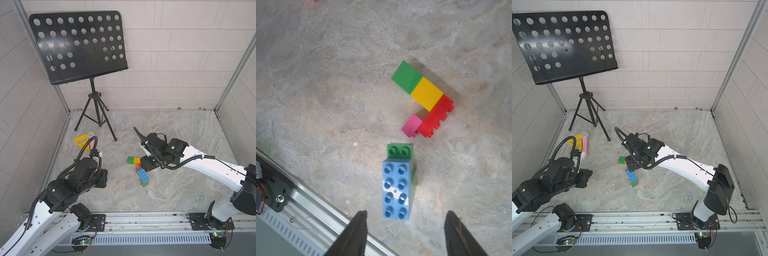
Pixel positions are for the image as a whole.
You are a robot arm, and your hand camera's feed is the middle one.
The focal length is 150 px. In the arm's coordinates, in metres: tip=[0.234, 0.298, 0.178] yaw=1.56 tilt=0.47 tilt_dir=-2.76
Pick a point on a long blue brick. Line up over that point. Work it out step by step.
Long blue brick: pixel (396, 190)
Spot straight below the gripper: (424, 161)
Gap right in the picture ≈ -0.024 m
Gap up in the picture ≈ -0.012 m
Picture right, in the arm's axes = (cos(yaw), sin(yaw)) = (cos(1.56), sin(1.56)) = (0.011, 1.000)
Picture up, in the arm's axes = (-sin(yaw), cos(yaw)) = (-1.000, 0.011)
Move = gap right × picture right + gap up × picture up = -0.024 × (0.011, 1.000) + (-0.012) × (-1.000, 0.011) = (0.012, -0.024) m
Target = tip + move = (0.234, 0.298) + (0.012, -0.024) = (0.246, 0.274) m
Distance to move = √(0.012² + (-0.024)²) = 0.027 m
Lined up to begin with (within 0.02 m)? 0.027 ≥ 0.02, so no
